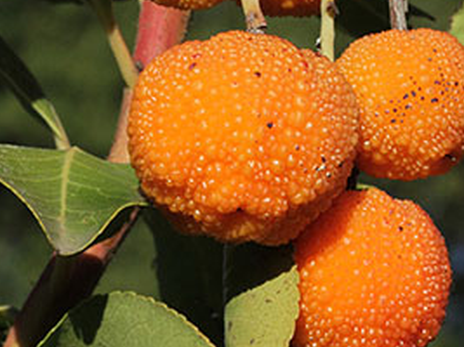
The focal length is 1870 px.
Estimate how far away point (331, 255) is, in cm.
18.0
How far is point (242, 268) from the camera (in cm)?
18.4
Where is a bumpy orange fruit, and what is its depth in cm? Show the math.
Location: (242, 136)
Edge pixels: (129, 127), (355, 144)
Size in the image = √((355 - 129)² + (144 - 127)²) = 227 px
Actual size ≈ 2.1 cm
Distance from the camera = focal length × actual size / size in the image = 1870 × 2.1 / 227 = 17.3 cm
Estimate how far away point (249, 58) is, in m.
0.172
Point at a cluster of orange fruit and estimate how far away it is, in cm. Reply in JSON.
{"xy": [292, 103], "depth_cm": 17.0}
